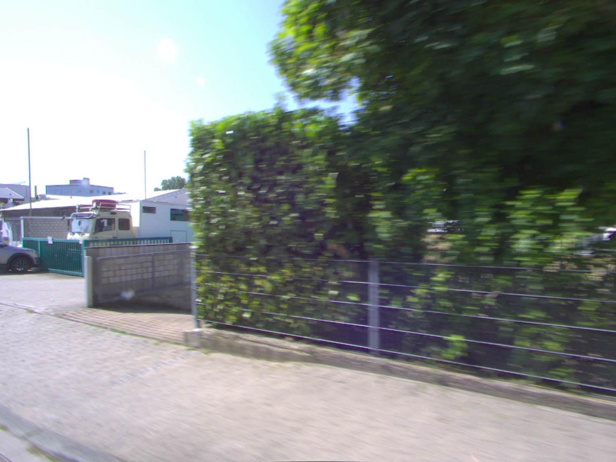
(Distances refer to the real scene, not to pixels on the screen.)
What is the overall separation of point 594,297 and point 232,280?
12.0 feet

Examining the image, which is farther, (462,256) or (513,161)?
(513,161)

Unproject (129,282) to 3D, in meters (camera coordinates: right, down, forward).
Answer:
(-4.00, 1.12, 8.55)

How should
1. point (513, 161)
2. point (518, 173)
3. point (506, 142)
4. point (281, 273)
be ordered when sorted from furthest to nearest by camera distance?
point (281, 273), point (518, 173), point (513, 161), point (506, 142)

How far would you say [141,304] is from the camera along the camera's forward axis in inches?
347

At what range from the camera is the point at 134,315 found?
25.0ft

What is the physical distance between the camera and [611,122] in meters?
2.90

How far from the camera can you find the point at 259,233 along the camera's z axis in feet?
13.7

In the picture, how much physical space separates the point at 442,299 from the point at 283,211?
1.86 m

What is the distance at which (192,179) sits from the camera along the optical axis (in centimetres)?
491

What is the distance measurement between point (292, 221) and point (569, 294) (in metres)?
2.50

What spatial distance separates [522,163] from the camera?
326 cm

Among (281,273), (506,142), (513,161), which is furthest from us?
(281,273)

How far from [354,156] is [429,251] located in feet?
3.64

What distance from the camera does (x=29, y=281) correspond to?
1362 centimetres

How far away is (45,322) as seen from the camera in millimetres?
6614

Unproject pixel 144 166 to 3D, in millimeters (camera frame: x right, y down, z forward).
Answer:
(-10537, -4002, 24830)

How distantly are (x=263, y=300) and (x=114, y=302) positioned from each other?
5090 mm

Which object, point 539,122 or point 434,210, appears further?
point 434,210

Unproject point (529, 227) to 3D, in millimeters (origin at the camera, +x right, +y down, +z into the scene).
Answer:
(1699, -23, 2855)

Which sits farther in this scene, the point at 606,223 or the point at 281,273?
the point at 281,273

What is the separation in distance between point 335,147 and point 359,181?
410 mm

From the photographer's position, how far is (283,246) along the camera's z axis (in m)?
4.11
